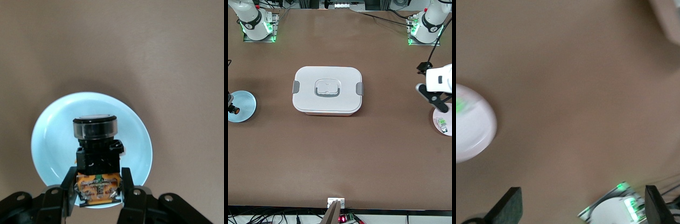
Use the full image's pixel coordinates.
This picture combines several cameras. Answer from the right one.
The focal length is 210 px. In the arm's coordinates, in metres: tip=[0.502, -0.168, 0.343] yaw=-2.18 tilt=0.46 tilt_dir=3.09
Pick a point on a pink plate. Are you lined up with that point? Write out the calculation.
Pink plate: at (456, 136)
Where the gripper would land: (552, 70)
Gap right in the picture ~ -0.229 m
Gap up in the picture ~ -0.128 m
Picture right, in the arm's axes = (cos(yaw), sin(yaw)) = (cos(-2.18), sin(-2.18)) = (-0.572, -0.820)
Picture up, in the arm's axes = (-sin(yaw), cos(yaw)) = (0.820, -0.572)
Move = gap right * picture right + gap up * picture up = -0.229 * (-0.572, -0.820) + (-0.128) * (0.820, -0.572) = (0.026, 0.261) m
New position = tip + move = (0.502, -0.168) + (0.026, 0.261) = (0.528, 0.093) m
Length of the move = sqrt(0.026**2 + 0.261**2) = 0.262 m
Lined up (within 0.02 m)? 0.262 >= 0.02, so no
